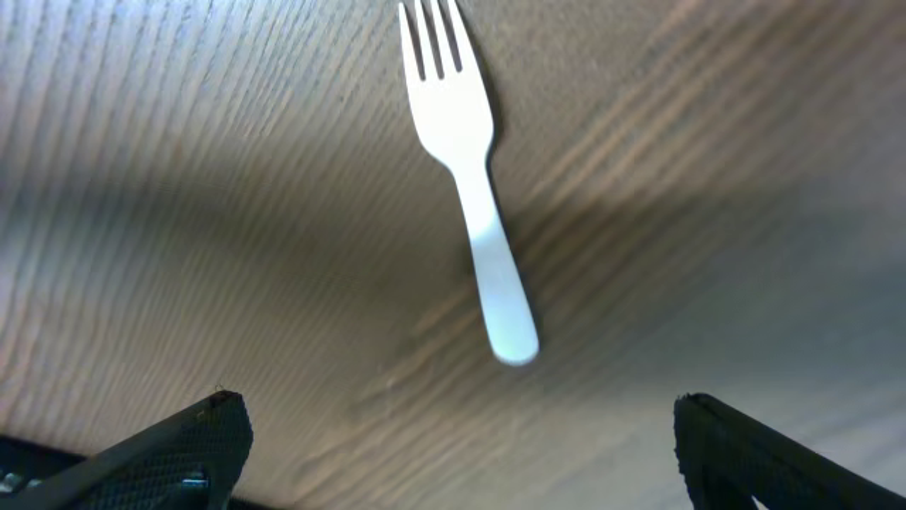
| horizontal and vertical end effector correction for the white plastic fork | left: 0.2 cm; up: 5.1 cm |
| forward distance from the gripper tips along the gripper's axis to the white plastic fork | 9.4 cm |
